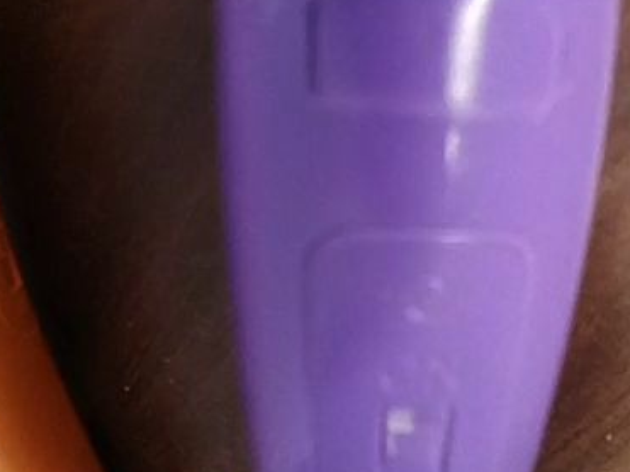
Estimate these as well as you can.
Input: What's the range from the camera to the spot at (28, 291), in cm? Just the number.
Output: 12.2
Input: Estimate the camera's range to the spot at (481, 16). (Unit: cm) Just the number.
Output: 4.5
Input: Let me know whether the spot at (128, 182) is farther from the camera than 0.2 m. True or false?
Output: False
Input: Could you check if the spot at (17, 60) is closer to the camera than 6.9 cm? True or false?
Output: False
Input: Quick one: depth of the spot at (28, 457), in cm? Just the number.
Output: 10.2
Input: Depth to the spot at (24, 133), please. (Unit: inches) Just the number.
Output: 4.2
